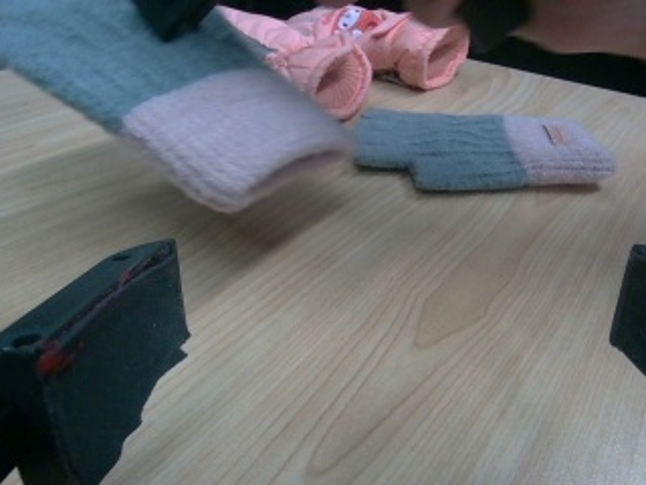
Measured from the camera, the closer of pixel [416, 302] and pixel [239, 457] is pixel [239, 457].
When pixel [210, 407] and pixel [47, 213] are compared by distance to the camera, the closer is pixel [210, 407].
The real-world distance between pixel [210, 407] and pixel [416, 302] is approximately 3.4 inches.
Measured point to point, pixel [239, 457] and pixel [531, 417] are 3.6 inches apart.
The camera sees pixel [122, 207] at a depth of 9.4 inches.
